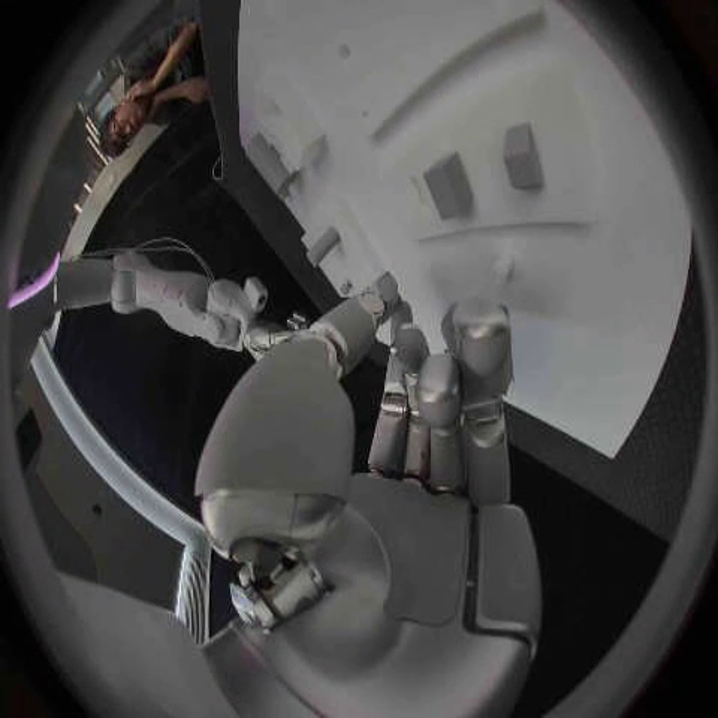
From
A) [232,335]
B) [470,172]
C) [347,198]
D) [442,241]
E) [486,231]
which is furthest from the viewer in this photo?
[232,335]

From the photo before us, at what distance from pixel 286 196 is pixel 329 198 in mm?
106

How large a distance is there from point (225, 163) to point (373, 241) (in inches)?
18.83

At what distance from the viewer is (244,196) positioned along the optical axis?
0.410 meters

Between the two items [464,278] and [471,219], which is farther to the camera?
[464,278]

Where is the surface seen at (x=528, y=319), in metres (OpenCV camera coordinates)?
(0.116, -0.024, 0.111)

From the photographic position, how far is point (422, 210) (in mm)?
115

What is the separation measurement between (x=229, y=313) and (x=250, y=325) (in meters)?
0.047

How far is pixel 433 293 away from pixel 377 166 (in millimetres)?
103

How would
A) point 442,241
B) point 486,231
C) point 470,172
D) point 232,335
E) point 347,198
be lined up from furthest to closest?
point 232,335 > point 347,198 > point 442,241 > point 486,231 > point 470,172

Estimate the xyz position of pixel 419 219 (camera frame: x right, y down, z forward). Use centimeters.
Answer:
(4.0, -7.8, 12.3)

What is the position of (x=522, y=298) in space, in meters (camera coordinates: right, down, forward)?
(0.106, -0.033, 0.106)

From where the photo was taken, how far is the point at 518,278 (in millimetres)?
100

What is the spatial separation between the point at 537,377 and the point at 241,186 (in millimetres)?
612

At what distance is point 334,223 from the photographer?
19.7 cm

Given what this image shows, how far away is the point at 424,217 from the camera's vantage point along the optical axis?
0.389 ft

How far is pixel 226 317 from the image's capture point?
0.345m

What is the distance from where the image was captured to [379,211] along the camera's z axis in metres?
0.157

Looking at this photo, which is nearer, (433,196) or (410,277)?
(433,196)

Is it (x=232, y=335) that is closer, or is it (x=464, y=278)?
(x=464, y=278)

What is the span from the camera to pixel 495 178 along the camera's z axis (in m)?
0.067

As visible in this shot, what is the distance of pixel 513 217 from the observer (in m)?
0.073

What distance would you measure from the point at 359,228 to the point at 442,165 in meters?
0.130
